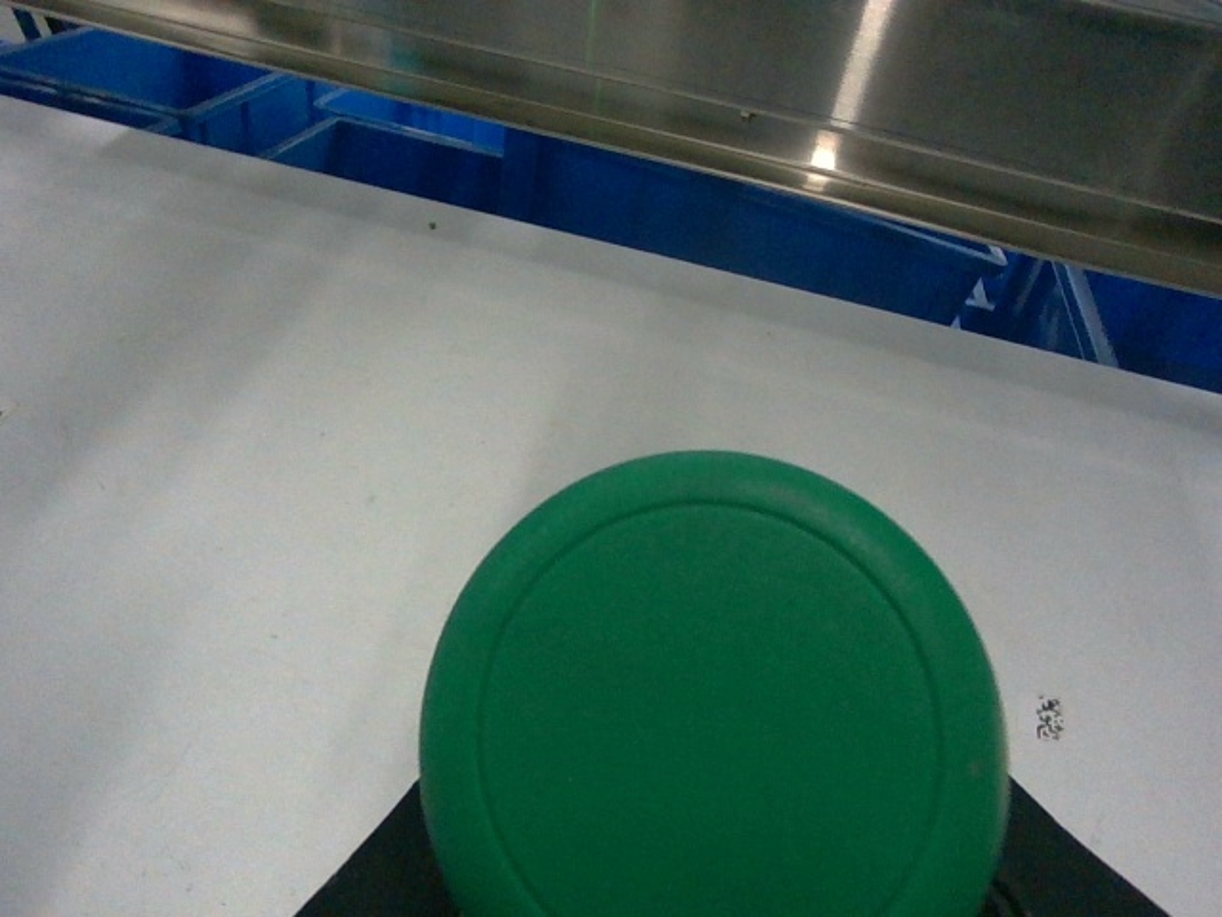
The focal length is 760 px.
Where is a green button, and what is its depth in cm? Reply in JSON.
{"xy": [716, 698], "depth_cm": 6.4}
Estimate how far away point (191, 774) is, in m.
0.250
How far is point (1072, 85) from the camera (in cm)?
31.5
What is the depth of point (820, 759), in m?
0.063
